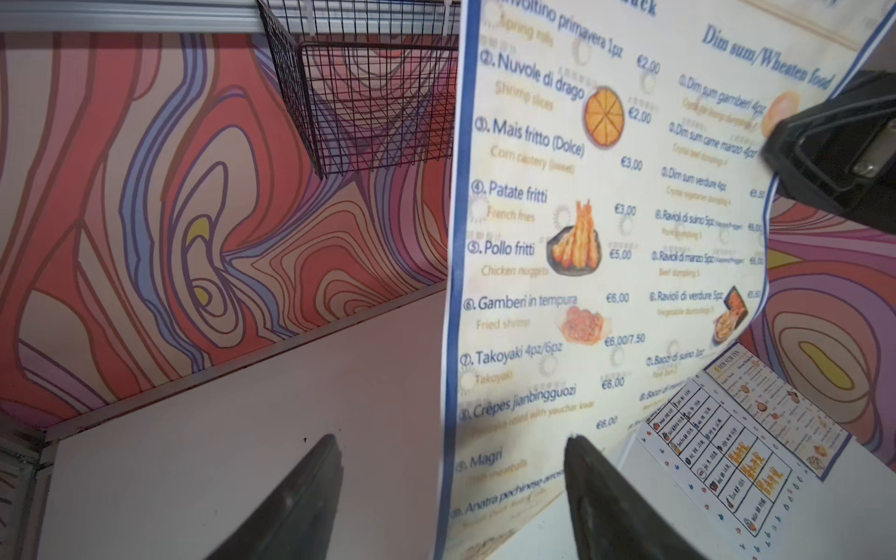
From the current fingertip position, the small DIM SUM INN menu at (623, 103) is reached by moving 2.7 inches to the right, 3.5 inches up and 3.0 inches forward.
